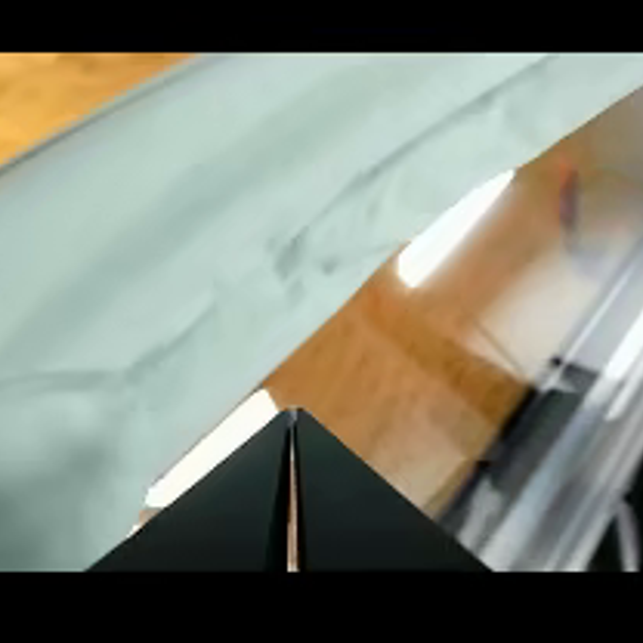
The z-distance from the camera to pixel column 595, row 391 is twenty-three inches.
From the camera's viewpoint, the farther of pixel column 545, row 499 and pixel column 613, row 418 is pixel column 613, row 418.
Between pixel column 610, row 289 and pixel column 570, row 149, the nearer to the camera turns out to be pixel column 570, row 149.
